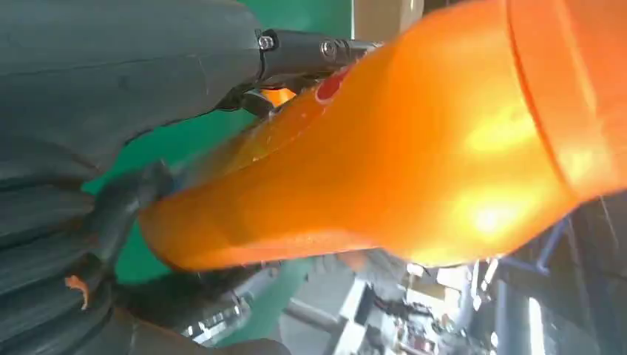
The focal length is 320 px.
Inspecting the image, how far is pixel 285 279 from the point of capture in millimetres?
731

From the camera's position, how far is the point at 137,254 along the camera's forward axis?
342 mm
